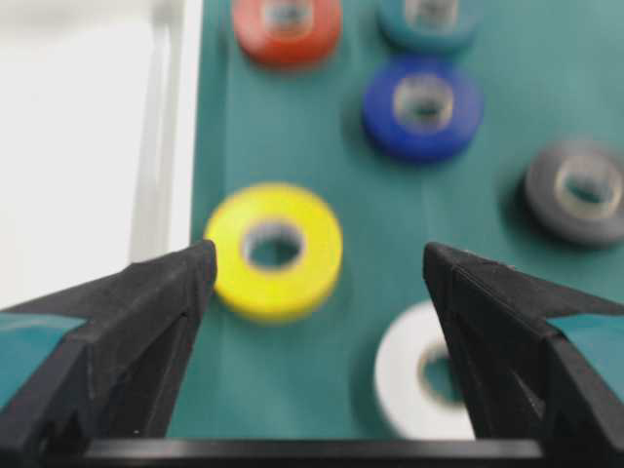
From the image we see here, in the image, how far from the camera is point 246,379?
12.30 inches

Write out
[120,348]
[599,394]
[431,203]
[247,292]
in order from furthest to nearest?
[431,203] → [247,292] → [120,348] → [599,394]

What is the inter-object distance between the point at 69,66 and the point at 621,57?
1.226 feet

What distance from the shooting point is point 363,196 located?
366 millimetres

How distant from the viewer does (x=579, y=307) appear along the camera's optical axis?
0.342ft

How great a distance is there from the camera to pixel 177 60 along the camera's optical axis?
0.37m

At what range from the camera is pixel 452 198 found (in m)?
0.37

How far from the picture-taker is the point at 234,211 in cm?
34.0

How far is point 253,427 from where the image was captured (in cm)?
30.1

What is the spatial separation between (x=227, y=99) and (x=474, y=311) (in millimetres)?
308

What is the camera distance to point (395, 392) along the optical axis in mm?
294

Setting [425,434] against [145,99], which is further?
[145,99]

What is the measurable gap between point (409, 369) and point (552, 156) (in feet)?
0.51

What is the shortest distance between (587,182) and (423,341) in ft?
0.49

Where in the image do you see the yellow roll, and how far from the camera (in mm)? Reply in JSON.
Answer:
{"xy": [279, 250], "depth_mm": 348}

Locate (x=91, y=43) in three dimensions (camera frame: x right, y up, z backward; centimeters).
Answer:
(-14.4, 12.7, -42.2)

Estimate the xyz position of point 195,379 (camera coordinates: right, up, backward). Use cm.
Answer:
(-5.4, -7.6, -31.2)

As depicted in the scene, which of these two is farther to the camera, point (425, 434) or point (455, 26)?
point (455, 26)
